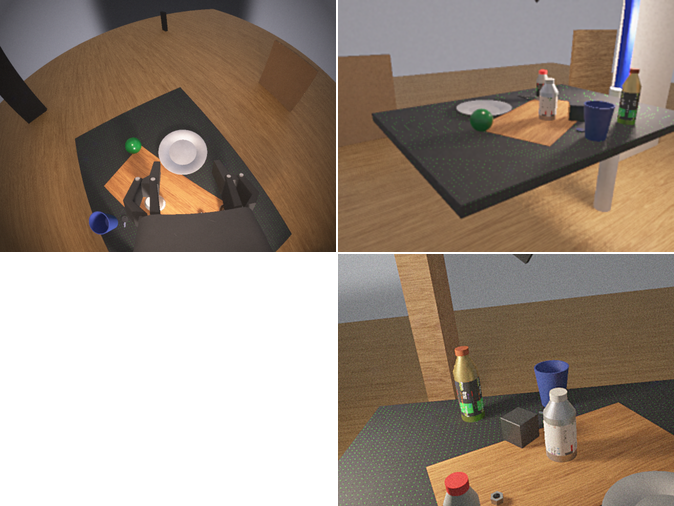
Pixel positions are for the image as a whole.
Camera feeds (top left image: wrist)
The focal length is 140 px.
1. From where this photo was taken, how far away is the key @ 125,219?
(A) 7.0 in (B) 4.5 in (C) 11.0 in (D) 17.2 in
(D)
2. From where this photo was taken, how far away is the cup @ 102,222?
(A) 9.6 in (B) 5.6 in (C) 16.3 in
(C)
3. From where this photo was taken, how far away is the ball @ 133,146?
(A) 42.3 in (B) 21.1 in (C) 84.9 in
(B)
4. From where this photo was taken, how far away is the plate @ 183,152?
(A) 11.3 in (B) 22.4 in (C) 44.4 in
(B)
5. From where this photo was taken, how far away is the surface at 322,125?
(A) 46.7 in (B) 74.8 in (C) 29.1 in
(A)
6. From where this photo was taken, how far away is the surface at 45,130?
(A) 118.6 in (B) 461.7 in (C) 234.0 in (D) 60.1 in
(D)
